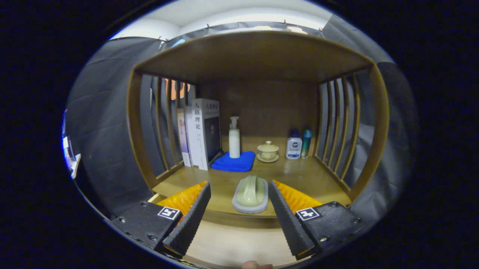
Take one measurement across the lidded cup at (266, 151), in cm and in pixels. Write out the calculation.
Actual span ≈ 7.8 cm
Edges: (257, 151), (278, 152)
Apparent span = sqrt((278 - 257)^2 + (152 - 151)^2) = 21 px
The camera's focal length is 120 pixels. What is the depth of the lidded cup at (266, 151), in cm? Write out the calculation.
Depth = focal length * actual span / apparent span = 120 * 7.8 / 21 = 44.6 cm
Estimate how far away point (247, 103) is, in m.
0.477
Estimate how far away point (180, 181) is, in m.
0.305
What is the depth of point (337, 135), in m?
0.289
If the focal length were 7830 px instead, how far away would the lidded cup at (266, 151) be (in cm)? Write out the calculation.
Depth = focal length * actual span / apparent span = 7830 * 7.8 / 21 = 2908.3 cm
